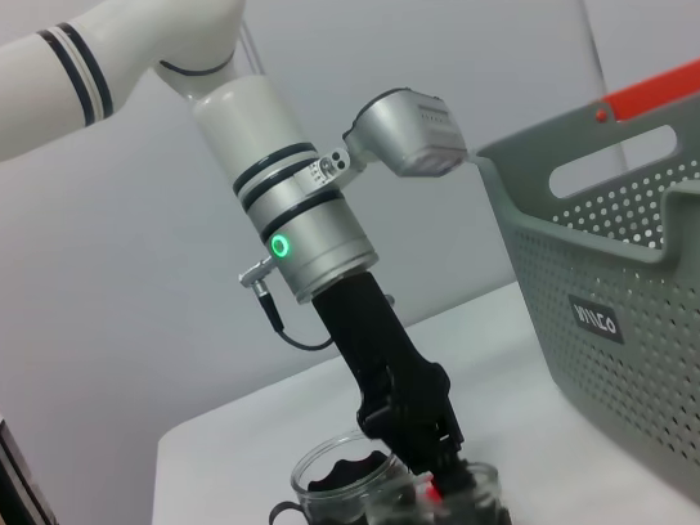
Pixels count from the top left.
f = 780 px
Query: quick q: point (449, 470) under 80 centimeters from the cam? True or false?
Result: True.
Query: In this picture, how far from the camera is point (382, 336)? (Unit: cm) Reply in plain English.
Result: Roughly 46.8 centimeters.
Query: Out of point (4, 479) and point (627, 245), which is closer in? Reply in plain English.
Result: point (627, 245)
Query: Find the distance between point (28, 524) and the camera. (Unit: cm) Reply in plain English.
Result: About 126.1 centimeters.
